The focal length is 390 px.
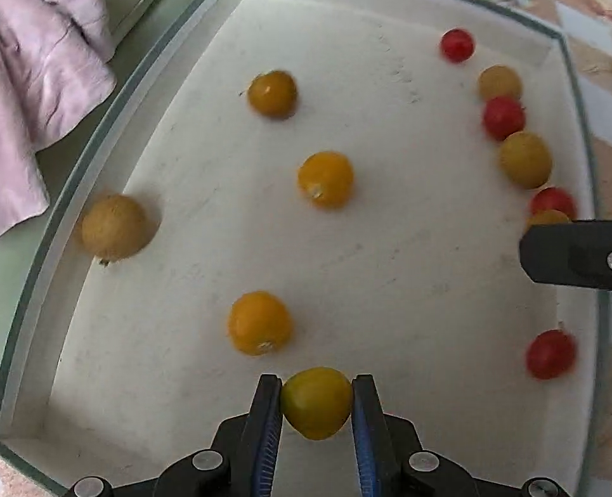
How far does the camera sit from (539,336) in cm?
13.4

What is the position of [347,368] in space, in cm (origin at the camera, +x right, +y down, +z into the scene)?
(1.5, 4.3, 13.5)

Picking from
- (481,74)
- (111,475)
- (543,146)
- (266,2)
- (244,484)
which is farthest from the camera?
(266,2)

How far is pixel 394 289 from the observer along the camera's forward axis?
147mm

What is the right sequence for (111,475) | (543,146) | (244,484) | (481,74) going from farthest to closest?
1. (481,74)
2. (543,146)
3. (111,475)
4. (244,484)

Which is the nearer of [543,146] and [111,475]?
[111,475]

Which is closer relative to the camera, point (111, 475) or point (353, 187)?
point (111, 475)

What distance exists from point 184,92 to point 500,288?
17.7 cm

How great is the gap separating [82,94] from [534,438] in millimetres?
505

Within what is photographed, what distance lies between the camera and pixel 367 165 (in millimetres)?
168

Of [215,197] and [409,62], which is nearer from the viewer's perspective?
[215,197]

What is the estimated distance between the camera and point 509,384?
0.437 ft

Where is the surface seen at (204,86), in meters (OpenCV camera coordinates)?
(-0.053, -0.085, 0.187)

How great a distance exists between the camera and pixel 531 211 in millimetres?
163

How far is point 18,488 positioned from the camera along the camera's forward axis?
115 millimetres

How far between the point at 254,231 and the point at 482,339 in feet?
0.328

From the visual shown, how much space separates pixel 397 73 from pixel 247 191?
0.106 m

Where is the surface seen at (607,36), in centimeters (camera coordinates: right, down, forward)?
(28.1, -21.3, 24.9)

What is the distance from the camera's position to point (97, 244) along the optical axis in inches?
5.24

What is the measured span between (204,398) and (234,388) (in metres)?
0.012

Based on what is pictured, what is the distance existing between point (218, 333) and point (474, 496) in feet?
0.343

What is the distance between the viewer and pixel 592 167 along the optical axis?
143mm

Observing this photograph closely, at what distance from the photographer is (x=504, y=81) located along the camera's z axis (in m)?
0.171
